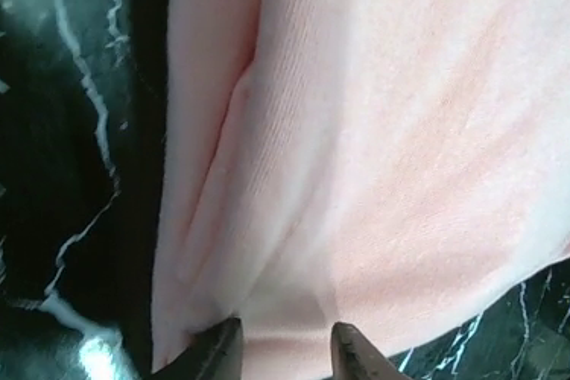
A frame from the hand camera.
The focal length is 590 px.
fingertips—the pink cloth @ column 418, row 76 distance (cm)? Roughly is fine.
8cm
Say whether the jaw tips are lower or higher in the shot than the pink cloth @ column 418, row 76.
lower
